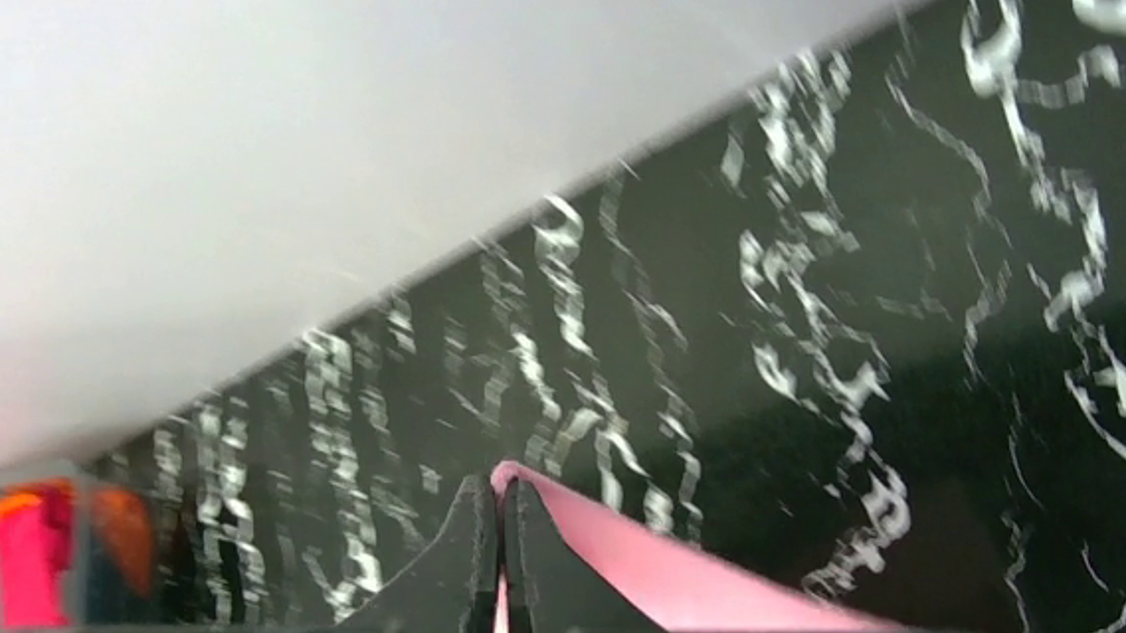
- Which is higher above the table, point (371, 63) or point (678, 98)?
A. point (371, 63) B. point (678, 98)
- A.
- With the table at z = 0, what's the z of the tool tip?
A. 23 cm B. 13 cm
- A.
